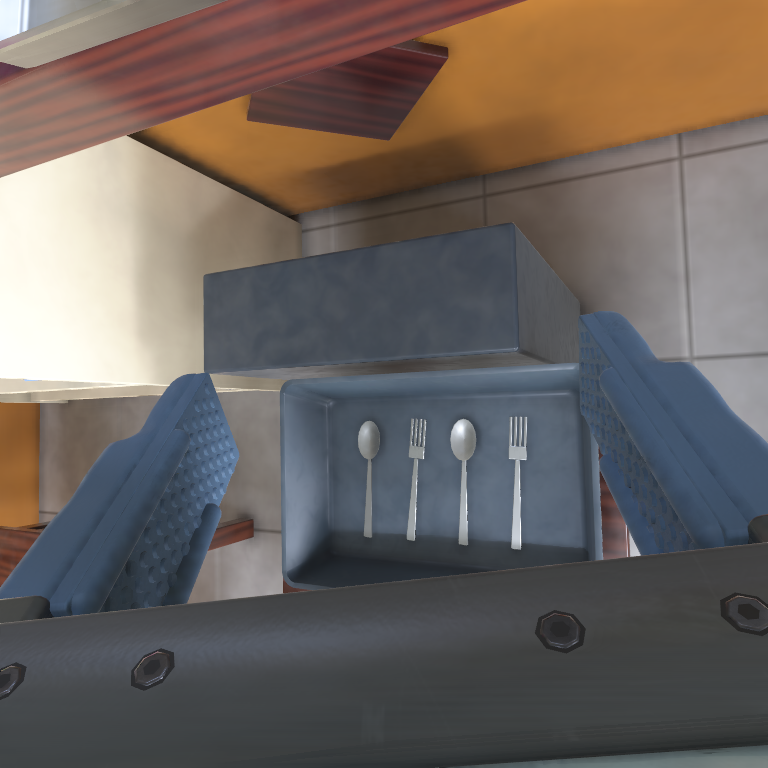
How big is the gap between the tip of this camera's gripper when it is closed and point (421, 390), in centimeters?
66.4

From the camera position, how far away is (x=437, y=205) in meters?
1.369

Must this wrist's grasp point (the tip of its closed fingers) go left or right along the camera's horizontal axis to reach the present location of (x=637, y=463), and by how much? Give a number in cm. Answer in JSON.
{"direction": "right", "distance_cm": 4.6}

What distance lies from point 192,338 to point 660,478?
1163mm

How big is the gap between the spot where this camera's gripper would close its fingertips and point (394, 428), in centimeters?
71.1

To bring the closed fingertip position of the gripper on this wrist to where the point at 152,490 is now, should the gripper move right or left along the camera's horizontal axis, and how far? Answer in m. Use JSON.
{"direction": "left", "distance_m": 0.048}

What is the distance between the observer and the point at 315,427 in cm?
89.0

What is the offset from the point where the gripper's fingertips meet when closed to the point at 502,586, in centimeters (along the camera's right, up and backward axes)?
(1.0, -2.1, 9.0)

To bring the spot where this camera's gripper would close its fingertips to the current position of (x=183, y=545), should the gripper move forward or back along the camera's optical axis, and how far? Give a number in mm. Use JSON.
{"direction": "back", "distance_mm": 29}

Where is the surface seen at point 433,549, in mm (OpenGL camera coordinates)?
(71, -238, -827)

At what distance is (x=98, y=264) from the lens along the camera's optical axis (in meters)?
0.978

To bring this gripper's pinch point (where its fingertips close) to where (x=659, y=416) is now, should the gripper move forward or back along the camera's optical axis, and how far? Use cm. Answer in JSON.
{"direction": "back", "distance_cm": 5.3}

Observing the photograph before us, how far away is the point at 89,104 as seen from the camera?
586 mm

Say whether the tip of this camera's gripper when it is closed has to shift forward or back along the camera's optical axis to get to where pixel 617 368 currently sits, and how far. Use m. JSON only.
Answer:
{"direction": "back", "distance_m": 0.037}

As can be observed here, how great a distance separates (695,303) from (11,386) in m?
1.466

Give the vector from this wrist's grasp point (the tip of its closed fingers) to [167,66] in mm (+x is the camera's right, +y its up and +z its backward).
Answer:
(-201, 292, -373)

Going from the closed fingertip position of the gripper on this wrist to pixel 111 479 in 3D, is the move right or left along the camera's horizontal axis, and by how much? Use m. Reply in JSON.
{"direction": "left", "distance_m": 0.057}

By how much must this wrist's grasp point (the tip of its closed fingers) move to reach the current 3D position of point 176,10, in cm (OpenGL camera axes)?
(-15.7, 27.8, -27.3)

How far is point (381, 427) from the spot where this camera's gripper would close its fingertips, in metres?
0.721

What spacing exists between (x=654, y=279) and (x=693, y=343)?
14.8 cm
